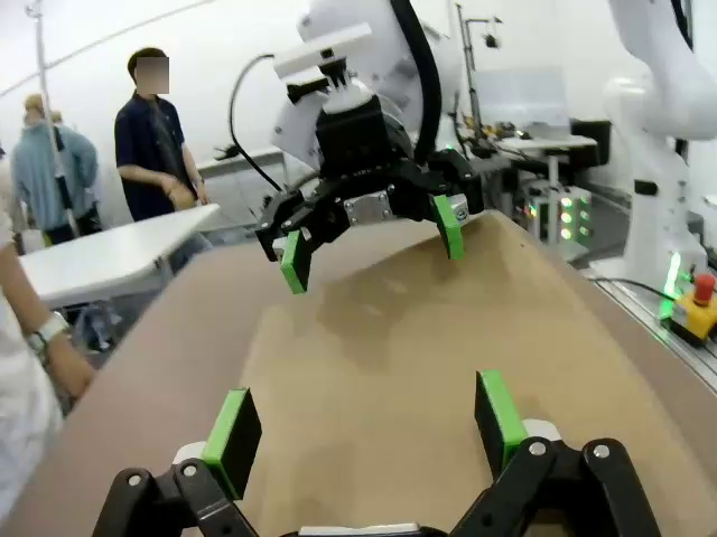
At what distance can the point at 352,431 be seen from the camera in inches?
6.88

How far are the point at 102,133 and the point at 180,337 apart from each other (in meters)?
4.277

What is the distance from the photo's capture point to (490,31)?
2.239 meters

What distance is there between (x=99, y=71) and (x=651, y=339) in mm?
4762

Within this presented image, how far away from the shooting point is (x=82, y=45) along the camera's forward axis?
122.21 inches

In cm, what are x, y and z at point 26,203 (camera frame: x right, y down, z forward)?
(-200.2, -42.9, 182.0)

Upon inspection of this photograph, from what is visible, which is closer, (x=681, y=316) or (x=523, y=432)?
(x=523, y=432)

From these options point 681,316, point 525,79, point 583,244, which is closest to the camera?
point 681,316

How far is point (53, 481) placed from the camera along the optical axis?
0.787 ft

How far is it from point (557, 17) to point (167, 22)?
12.586ft

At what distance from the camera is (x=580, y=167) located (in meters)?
2.470

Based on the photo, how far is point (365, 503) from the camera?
0.133 meters

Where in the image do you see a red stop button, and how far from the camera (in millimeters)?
(700, 292), 460 millimeters

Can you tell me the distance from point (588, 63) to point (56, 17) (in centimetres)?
552.1

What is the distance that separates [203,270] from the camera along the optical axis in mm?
664

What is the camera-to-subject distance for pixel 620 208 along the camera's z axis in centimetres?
288.5

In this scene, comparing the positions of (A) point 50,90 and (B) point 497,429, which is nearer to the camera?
(B) point 497,429

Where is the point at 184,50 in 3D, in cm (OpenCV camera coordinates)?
(-170.8, -218.3, 328.0)
